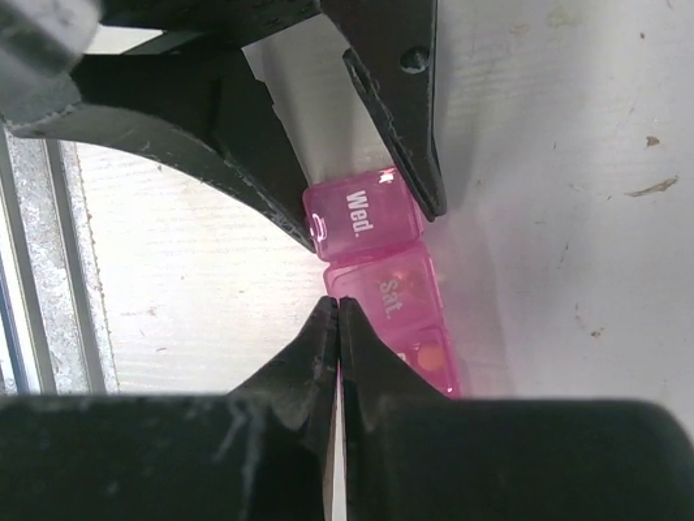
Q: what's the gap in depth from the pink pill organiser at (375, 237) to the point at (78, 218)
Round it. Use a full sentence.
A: The extra depth of the point at (78, 218) over the pink pill organiser at (375, 237) is 5 cm.
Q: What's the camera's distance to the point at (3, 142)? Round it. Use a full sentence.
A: Measured from the camera, the point at (3, 142) is 23 cm away.
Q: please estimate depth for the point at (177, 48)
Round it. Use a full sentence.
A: The point at (177, 48) sits 14 cm from the camera.
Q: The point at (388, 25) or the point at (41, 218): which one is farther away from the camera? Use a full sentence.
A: Depth comparison of the point at (388, 25) and the point at (41, 218): the farther is the point at (41, 218).
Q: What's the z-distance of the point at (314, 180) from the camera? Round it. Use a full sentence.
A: The distance from the camera to the point at (314, 180) is 20 cm.
